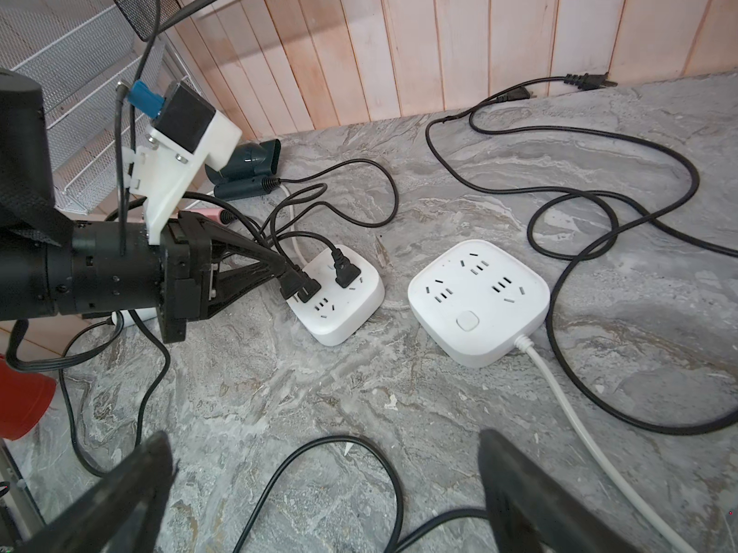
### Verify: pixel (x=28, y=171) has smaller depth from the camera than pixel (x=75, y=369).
Yes

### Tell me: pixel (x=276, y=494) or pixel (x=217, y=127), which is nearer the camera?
Pixel (x=217, y=127)

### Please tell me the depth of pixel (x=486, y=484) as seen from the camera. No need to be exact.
~0.10 m

